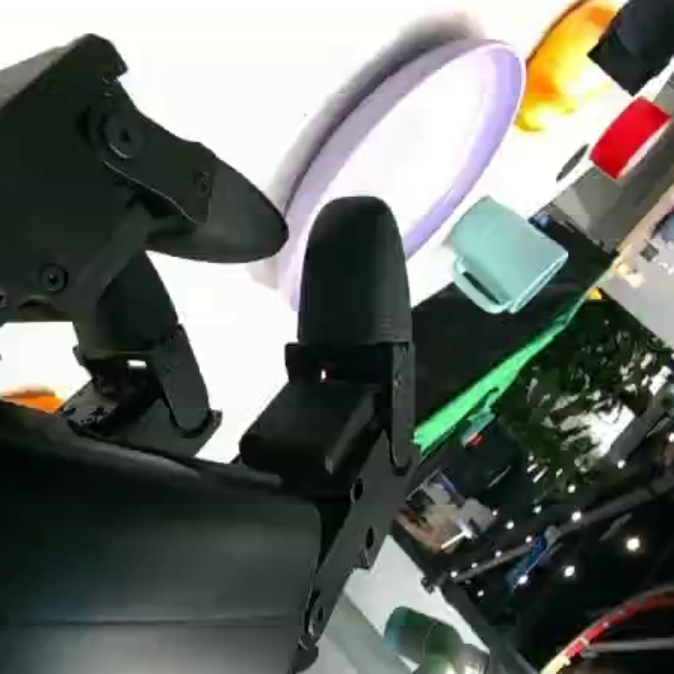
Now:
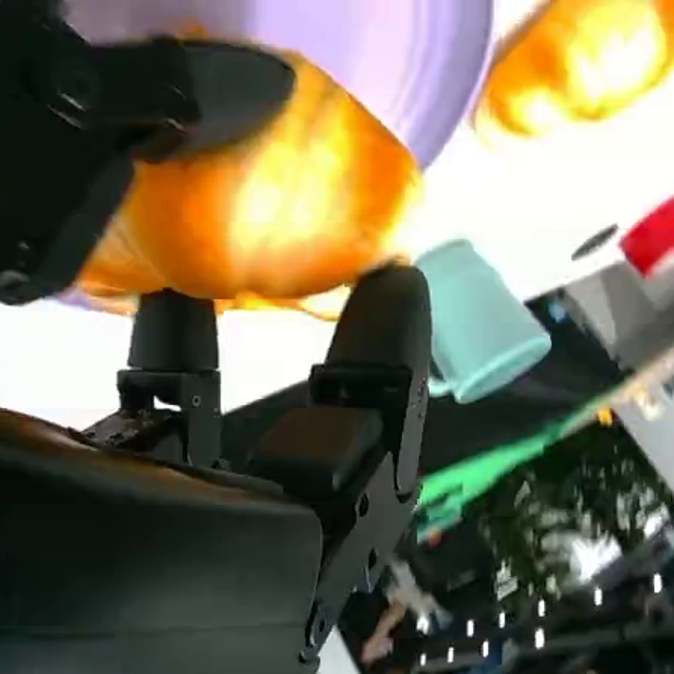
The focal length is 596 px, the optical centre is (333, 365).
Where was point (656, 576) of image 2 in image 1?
[670, 430]
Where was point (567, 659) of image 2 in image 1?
[605, 525]
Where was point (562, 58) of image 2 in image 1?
[556, 82]
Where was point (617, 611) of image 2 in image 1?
[641, 470]
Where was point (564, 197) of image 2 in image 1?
[550, 142]
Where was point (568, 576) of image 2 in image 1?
[591, 450]
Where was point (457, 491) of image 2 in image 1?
[491, 394]
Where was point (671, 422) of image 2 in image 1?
[653, 284]
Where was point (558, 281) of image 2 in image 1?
[548, 199]
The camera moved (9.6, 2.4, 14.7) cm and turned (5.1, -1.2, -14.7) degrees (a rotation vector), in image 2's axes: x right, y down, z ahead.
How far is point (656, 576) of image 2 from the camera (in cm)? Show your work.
In image 1: (670, 430)
Lens distortion: small
Corrected for the turn = (670, 430) rotated by (-5.1, 1.2, 14.7) degrees = (658, 573)
Disparity in y = 573 − 576 = -3 px, too small to triangulate
Depth by eye ≈ 396.0 cm
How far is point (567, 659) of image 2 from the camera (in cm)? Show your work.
In image 1: (605, 525)
Lens distortion: small
Corrected for the turn = (605, 525) rotated by (-5.1, 1.2, 14.7) degrees = (571, 654)
Disparity in y = 654 − 659 = -5 px, too small to triangulate
Depth by eye ≈ 429.4 cm
